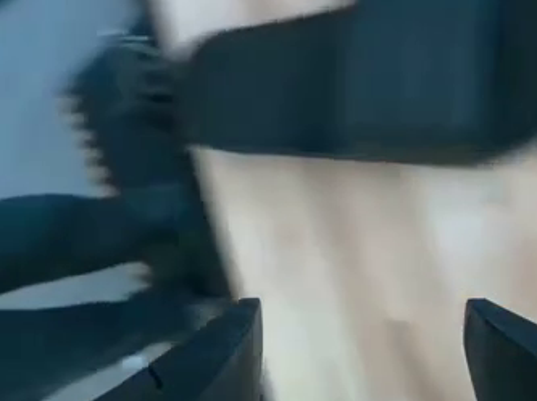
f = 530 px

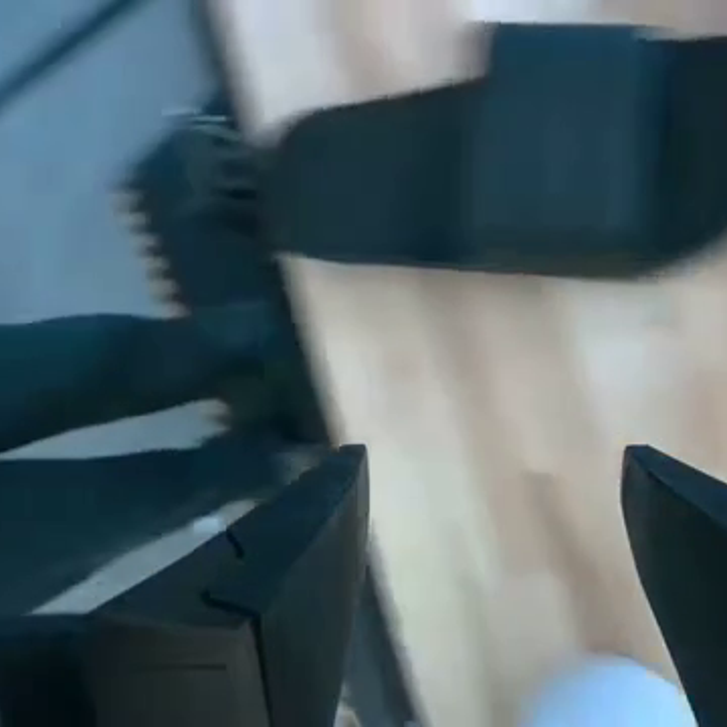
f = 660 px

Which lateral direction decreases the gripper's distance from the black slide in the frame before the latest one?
Right.
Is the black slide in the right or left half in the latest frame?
Right.
